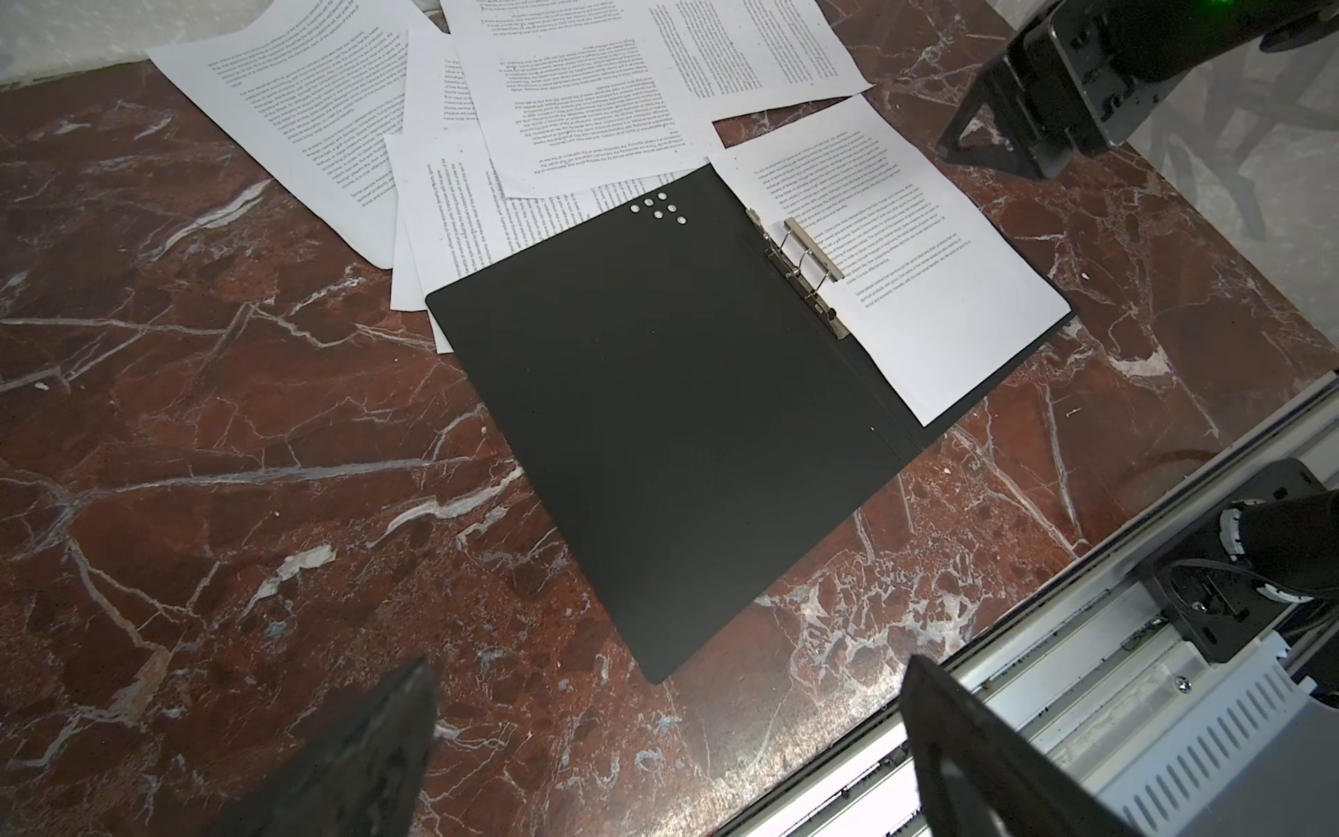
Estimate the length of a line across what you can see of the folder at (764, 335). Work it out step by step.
True size ~ 30.5 cm
Endpoints: (672, 181), (863, 501)
Apparent size = sqrt((863 - 672)**2 + (501 - 181)**2) = 373 px
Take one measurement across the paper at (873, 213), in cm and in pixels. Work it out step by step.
True size ~ 29.5 cm
Endpoints: (798, 121), (998, 368)
Apparent size = sqrt((998 - 798)**2 + (368 - 121)**2) = 318 px
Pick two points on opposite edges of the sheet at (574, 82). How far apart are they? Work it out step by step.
True size ~ 20.4 cm
Endpoints: (475, 104), (671, 62)
Apparent size = sqrt((671 - 475)**2 + (104 - 62)**2) = 200 px
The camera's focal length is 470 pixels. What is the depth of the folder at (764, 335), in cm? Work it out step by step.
Depth = focal length * true size / apparent size = 470 * 30.5 / 373 = 38.4 cm
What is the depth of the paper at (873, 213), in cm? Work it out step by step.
Depth = focal length * true size / apparent size = 470 * 29.5 / 318 = 43.6 cm
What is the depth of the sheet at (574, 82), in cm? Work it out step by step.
Depth = focal length * true size / apparent size = 470 * 20.4 / 200 = 47.9 cm
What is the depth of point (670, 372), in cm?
36.0
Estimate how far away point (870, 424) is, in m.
0.363
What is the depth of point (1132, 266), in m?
0.463
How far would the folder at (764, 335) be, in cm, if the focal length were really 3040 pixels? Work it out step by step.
Depth = focal length * true size / apparent size = 3040 * 30.5 / 373 = 248.6 cm
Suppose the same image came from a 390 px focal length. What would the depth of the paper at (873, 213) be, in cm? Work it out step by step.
Depth = focal length * true size / apparent size = 390 * 29.5 / 318 = 36.2 cm
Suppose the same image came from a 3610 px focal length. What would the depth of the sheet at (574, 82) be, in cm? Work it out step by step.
Depth = focal length * true size / apparent size = 3610 * 20.4 / 200 = 368.2 cm
